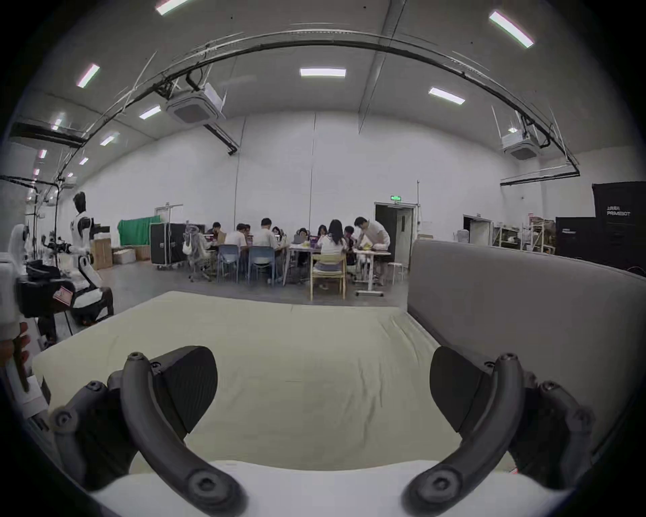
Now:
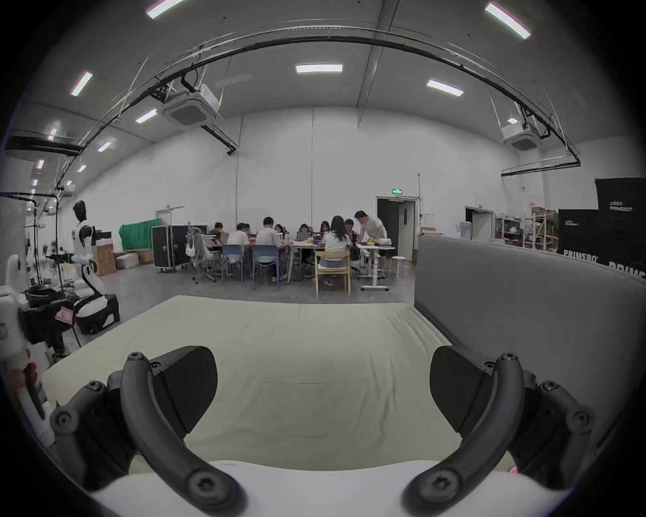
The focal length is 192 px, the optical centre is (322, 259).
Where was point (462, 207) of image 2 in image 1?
[460, 215]
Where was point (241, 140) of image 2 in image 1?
[242, 140]
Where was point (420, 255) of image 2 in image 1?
[414, 259]
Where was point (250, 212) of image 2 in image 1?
[248, 212]
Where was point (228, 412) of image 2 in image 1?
[213, 406]
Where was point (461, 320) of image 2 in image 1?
[453, 324]
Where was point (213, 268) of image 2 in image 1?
[209, 267]
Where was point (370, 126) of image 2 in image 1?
[371, 132]
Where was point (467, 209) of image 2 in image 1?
[465, 217]
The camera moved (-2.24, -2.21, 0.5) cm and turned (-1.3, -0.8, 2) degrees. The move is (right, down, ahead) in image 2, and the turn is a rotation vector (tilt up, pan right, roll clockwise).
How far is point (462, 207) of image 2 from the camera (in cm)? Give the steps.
Match in image 1: (460, 215)
Lens distortion: too large to triangulate
Estimated depth ≈ 580.6 cm
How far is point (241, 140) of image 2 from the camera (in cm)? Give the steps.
Match in image 1: (242, 140)
Lens distortion: too large to triangulate
Estimated depth ≈ 543.4 cm
